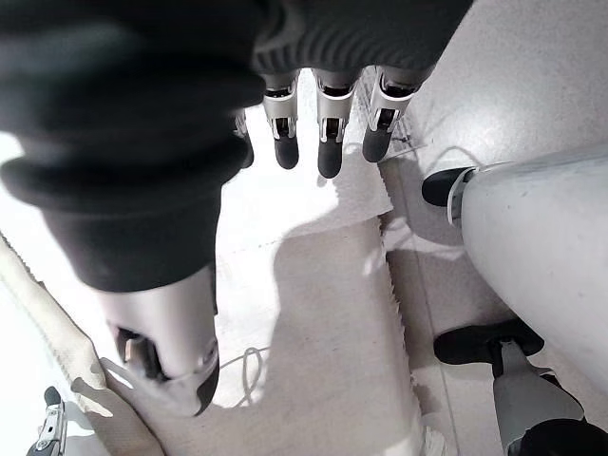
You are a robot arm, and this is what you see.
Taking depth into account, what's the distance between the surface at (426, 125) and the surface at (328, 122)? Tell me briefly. Around 0.467 m.
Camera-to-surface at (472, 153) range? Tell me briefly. About 0.535 m.
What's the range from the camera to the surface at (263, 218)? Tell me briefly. Roughly 0.380 m from the viewpoint.
